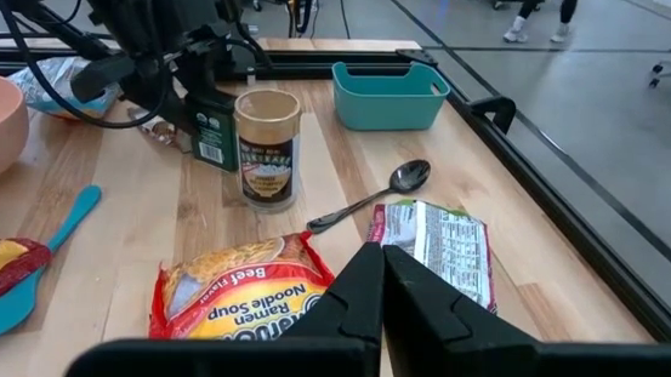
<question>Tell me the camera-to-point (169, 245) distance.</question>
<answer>about 365 mm</answer>
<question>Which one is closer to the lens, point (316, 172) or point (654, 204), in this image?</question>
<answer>point (316, 172)</answer>
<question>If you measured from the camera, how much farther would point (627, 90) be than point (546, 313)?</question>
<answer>about 2745 mm</answer>
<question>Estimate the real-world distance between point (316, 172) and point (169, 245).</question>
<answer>about 181 mm</answer>
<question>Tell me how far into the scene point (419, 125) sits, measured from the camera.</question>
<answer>about 557 mm</answer>
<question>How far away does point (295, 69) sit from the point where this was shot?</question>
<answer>about 643 mm</answer>
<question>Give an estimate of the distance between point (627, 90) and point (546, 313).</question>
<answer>about 3610 mm</answer>
